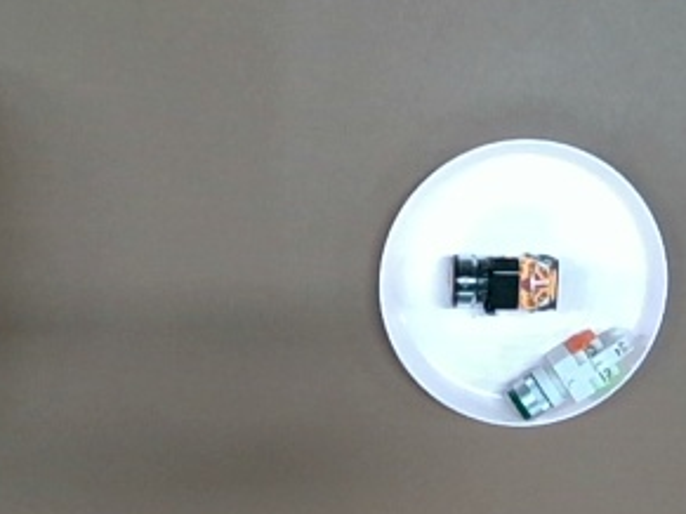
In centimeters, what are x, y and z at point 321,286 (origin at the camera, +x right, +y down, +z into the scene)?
(-1.4, 2.1, 60.7)

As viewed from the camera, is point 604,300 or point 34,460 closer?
point 604,300

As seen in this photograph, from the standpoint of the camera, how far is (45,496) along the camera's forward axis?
635mm

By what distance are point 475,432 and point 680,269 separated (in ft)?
0.566

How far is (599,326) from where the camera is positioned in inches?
23.24

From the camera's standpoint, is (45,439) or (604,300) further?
(45,439)

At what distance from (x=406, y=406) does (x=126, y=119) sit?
0.262 m

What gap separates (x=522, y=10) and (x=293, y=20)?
14.3cm

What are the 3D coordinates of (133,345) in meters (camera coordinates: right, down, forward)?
(-0.141, 0.061, 0.620)

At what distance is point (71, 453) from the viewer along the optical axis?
0.631 metres

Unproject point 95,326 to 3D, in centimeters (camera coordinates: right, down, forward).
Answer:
(-16.6, 4.8, 62.1)

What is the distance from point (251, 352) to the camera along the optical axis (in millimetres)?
615

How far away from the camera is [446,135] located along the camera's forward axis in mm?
592

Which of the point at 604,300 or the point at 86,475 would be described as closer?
the point at 604,300

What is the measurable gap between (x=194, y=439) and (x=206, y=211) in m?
0.156

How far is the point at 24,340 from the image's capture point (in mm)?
626

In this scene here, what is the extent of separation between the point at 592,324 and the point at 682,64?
0.172 meters

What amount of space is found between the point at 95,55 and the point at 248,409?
0.816ft

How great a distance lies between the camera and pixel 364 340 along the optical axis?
0.608 m

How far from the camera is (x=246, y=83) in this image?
1.964 ft

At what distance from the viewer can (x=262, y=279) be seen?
24.00 inches
